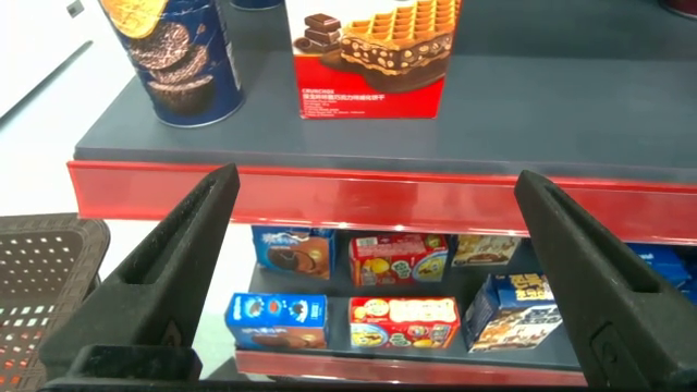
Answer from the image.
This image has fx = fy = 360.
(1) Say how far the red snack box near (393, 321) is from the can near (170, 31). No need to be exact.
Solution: ~0.41 metres
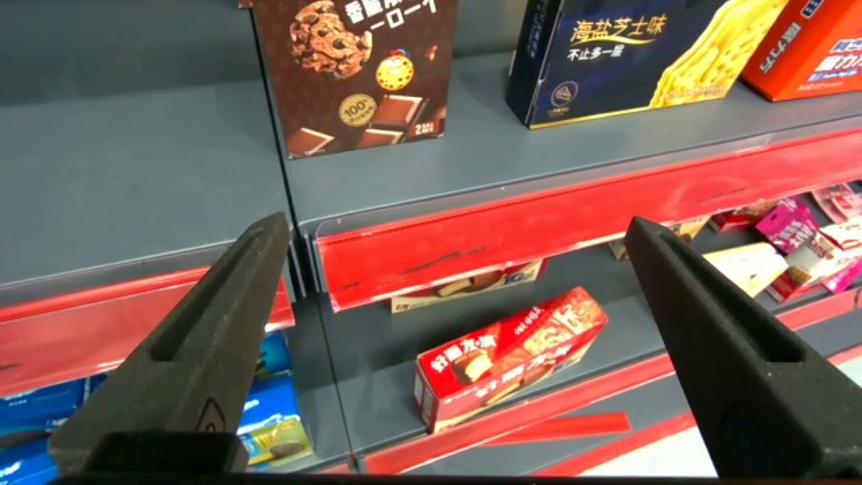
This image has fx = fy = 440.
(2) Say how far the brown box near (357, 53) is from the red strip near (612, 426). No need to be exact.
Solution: ~0.74 metres
